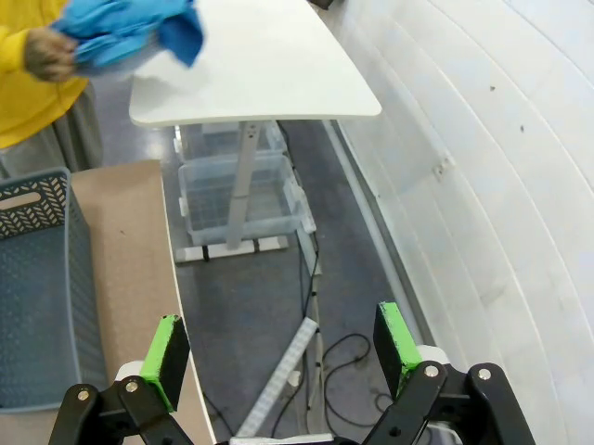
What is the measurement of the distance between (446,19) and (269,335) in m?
1.429

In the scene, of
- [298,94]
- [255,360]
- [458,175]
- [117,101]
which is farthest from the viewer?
[117,101]

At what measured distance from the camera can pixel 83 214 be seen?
0.465m

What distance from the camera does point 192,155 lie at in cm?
163.4

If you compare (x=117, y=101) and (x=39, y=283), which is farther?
(x=117, y=101)

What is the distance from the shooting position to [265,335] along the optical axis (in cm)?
132.0

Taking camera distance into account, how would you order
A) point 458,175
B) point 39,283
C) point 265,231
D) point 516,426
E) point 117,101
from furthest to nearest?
point 117,101 > point 265,231 > point 458,175 > point 39,283 > point 516,426

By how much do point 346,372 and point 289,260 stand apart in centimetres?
55.0

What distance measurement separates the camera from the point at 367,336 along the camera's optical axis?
1.390m

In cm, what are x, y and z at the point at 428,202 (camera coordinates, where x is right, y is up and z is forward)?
(54.8, 11.4, 133.5)

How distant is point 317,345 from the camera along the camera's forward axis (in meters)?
1.332

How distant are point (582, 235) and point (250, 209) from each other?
4.496ft

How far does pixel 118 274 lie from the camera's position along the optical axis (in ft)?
1.460

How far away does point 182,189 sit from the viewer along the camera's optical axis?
1.407 m

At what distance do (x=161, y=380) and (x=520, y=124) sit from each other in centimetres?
110.8

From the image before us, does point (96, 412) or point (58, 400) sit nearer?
point (96, 412)

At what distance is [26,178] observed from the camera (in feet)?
1.159

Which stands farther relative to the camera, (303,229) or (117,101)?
(117,101)

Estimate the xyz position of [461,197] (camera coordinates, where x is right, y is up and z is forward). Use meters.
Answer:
(0.613, 0.123, 1.151)

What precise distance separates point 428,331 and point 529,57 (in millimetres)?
1196

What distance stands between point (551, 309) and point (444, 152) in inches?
27.71

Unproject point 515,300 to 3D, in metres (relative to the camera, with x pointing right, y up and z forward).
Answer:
(0.732, -0.238, 0.949)

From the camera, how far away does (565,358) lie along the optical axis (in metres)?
0.745
